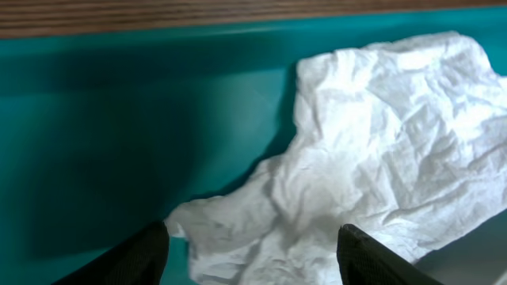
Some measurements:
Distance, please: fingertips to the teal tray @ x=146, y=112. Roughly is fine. 6 cm
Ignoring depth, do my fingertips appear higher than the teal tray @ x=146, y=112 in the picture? no
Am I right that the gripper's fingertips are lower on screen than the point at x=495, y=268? no
